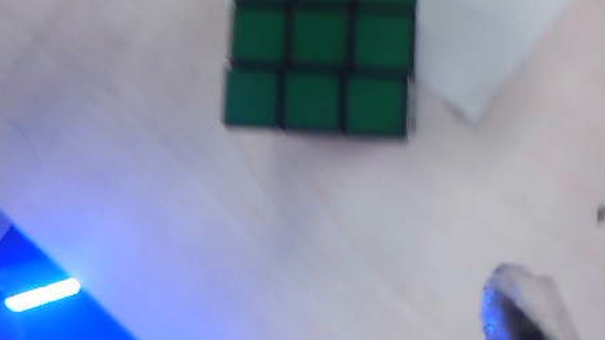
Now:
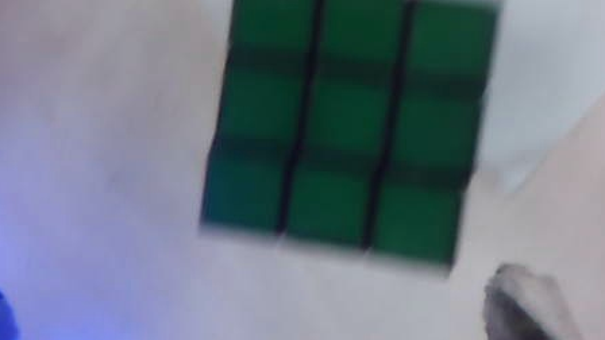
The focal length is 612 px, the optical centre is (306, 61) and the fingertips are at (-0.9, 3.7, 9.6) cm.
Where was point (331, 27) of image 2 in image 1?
out of view
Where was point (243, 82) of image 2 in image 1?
[246, 19]
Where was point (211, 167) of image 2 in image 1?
[228, 80]
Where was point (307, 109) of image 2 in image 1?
[291, 34]
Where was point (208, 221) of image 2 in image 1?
[228, 123]
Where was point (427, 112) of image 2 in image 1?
[375, 29]
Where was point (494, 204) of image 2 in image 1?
[459, 130]
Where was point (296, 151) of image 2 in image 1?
[286, 64]
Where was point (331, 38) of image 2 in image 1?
out of view
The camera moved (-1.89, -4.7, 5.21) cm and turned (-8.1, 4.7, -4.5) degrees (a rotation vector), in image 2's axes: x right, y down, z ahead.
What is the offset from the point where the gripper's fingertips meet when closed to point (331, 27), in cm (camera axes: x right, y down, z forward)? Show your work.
Same point in image 1: out of view, so can't triangulate
Depth ~ 13.6 cm
Right of the camera = (x - centre x) * depth / focal length = (331 - 306) * 13.6 / 612 = 0.6 cm
Down from the camera = (y - centre y) * depth / focal length = (27 - 61) * 13.6 / 612 = -0.8 cm
From the fingertips = (right, down, depth) - fingertips = (0.6, -0.8, 13.6) - (-0.9, 3.7, 9.6) = (1.5, -4.5, 4.0) cm
Between the fingers? no
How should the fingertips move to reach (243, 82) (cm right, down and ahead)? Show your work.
Same point in image 1: (246, 19)
Lens distortion: small
Without the rotation = (246, 19) rotated by (8.1, -4.7, 4.5) degrees = (200, -77)
Disparity in y = -77 - 82 = -159 px
Pixels from centre = -77 - 61 = -138 px
Depth = (focal length * move down - pixels from centre * move ahead) / disparity = (612 * (-4.7) - (-138) * 5.21) / (-159) = (-2876.4 - (-718.98)) / (-159) = -2157.42 / (-159) = 13.6 cm
Right of the camera = (x - centre x) * depth / focal length = (243 - 306) * 13.6 / 612 = -1.4 cm
Down from the camera = (y - centre y) * depth / focal length = (82 - 61) * 13.6 / 612 = 0.5 cm
From the fingertips = (right, down, depth) - fingertips = (-1.4, 0.5, 13.6) - (-0.9, 3.7, 9.6) = (-0.5, -3.2, 4.0) cm
Between the fingers? no
